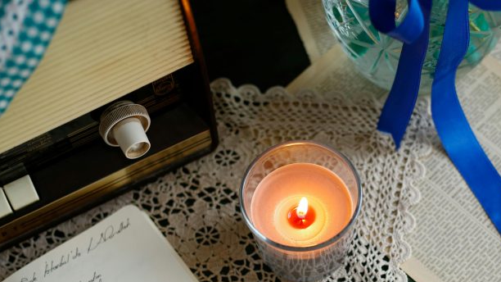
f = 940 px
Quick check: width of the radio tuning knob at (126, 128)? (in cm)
Just about 3.3cm.
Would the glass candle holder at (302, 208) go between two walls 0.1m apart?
Yes.
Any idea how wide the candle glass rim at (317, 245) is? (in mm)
Roughly 78mm.
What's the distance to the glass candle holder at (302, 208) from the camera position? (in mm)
That's 633mm.
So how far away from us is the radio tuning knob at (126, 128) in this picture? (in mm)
About 622mm.
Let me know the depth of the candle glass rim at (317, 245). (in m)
About 0.594m.
